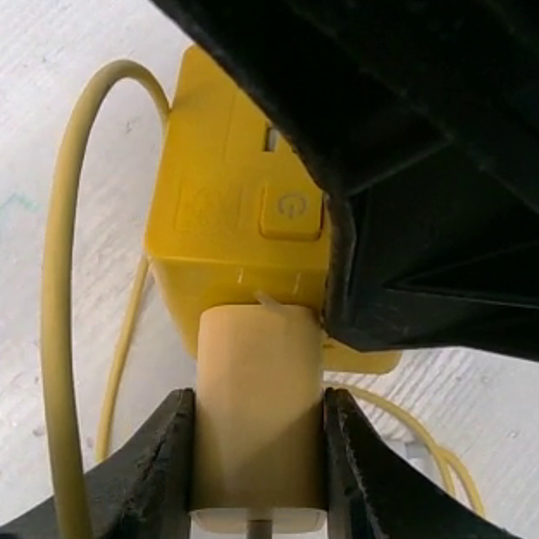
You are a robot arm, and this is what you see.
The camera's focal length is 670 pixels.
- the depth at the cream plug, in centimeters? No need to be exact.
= 13
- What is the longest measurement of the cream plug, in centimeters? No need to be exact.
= 4
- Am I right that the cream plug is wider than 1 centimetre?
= Yes
